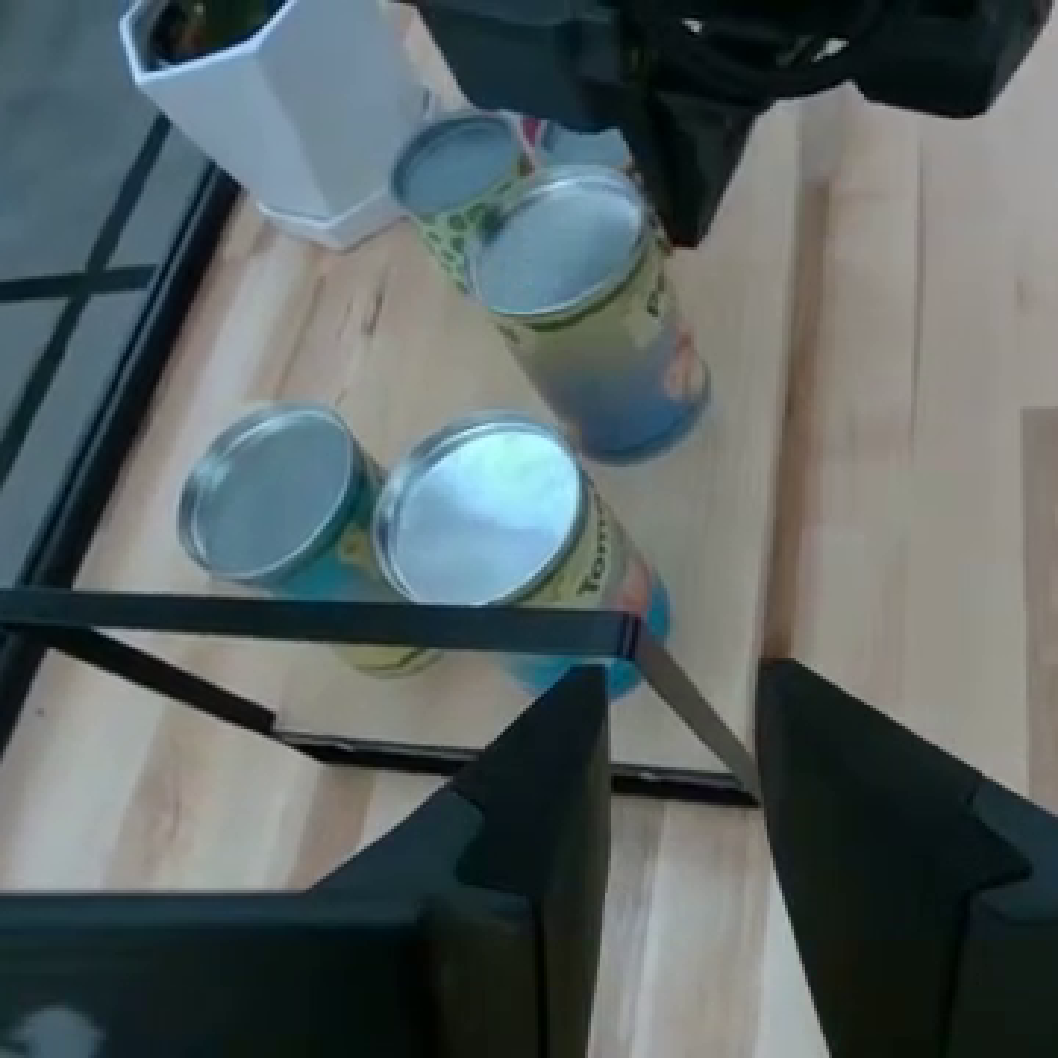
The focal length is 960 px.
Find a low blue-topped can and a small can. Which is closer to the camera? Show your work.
Low blue-topped can: at (571, 289), depth ≈ 32.2 cm
Small can: at (501, 533), depth ≈ 28.4 cm
Comparison: 28.4 < 32.2
Closer: small can
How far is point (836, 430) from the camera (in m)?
0.427
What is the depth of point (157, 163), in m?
2.394
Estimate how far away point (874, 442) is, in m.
0.419
